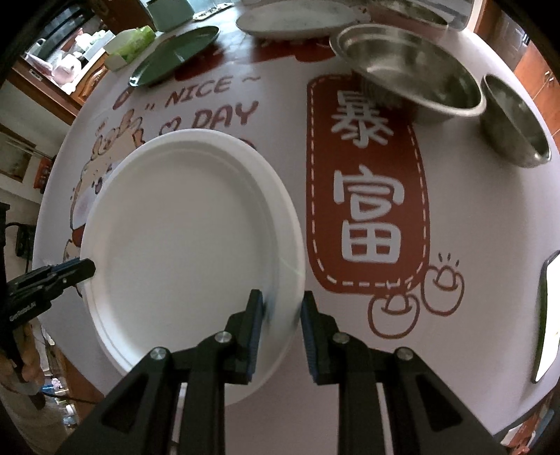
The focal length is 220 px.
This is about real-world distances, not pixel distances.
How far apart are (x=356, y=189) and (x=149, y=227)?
0.17m

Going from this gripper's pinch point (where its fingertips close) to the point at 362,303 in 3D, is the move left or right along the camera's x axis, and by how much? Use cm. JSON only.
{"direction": "right", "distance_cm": 5.3}

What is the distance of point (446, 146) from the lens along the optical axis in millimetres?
137

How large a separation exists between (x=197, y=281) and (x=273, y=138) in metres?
0.13

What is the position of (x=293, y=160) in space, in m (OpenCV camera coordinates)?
(0.010, -0.062, 0.157)

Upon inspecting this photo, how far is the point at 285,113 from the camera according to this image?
166 mm

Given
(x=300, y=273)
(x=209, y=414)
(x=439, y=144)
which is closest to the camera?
(x=209, y=414)

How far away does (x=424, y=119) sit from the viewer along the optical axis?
13.8cm

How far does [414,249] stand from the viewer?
5.13 inches

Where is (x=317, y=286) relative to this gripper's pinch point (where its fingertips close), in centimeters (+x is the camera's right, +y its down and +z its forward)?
(2.3, -0.7, 0.9)

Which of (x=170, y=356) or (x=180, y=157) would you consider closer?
(x=170, y=356)

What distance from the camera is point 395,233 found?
0.14 metres

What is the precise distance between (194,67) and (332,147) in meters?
0.25

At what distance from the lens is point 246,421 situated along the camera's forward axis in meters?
0.13

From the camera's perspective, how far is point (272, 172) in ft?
0.42

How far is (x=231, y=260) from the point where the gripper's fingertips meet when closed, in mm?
43

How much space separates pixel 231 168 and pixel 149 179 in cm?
8.5

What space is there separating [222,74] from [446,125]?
257mm

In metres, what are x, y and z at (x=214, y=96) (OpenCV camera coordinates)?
(-0.073, -0.159, 0.187)

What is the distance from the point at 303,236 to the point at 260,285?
45mm

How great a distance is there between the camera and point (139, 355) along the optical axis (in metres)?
0.14

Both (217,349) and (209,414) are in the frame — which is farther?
(217,349)

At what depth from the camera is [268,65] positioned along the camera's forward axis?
0.608ft

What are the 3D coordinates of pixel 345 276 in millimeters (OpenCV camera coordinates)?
(43, 23, 136)

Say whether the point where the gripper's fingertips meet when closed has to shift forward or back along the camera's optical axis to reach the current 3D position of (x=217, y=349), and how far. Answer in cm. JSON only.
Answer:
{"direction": "back", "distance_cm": 5.9}

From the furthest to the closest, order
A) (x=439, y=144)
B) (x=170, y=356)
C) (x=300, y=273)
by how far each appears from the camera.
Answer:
1. (x=439, y=144)
2. (x=300, y=273)
3. (x=170, y=356)
